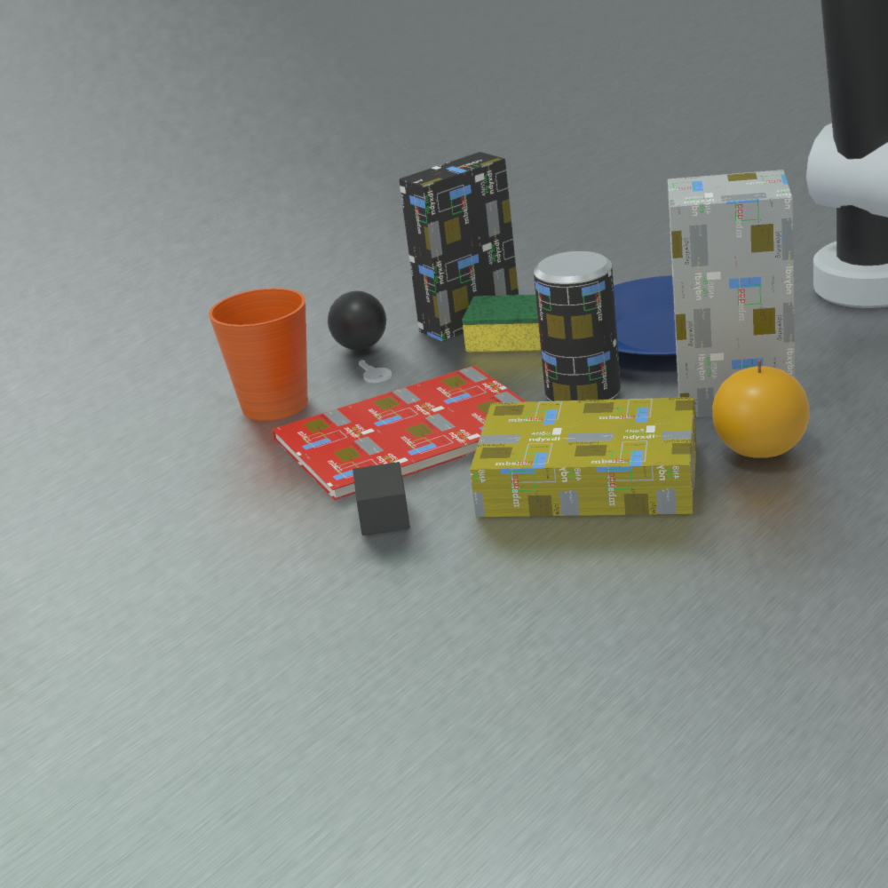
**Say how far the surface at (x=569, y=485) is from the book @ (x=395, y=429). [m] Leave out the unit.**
0.2

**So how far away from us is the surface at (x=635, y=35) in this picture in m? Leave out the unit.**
2.5

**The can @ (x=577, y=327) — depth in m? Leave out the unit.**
1.3

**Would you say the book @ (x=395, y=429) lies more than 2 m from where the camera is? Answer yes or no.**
No.

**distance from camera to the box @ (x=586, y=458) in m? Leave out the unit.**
1.2

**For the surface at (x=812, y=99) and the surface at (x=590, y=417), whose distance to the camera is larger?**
surface at (x=812, y=99)

